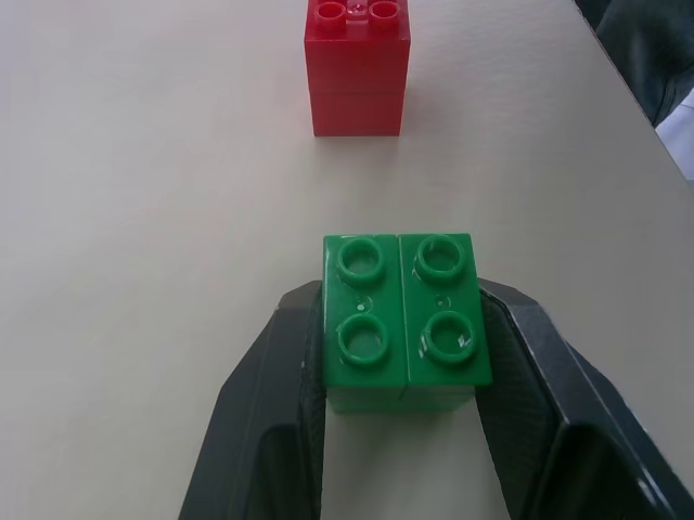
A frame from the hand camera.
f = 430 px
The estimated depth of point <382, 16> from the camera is 13.5cm.
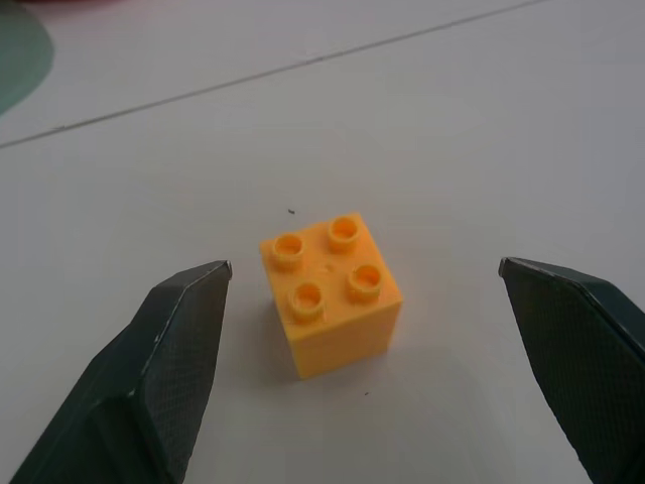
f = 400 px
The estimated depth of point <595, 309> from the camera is 6.7cm.
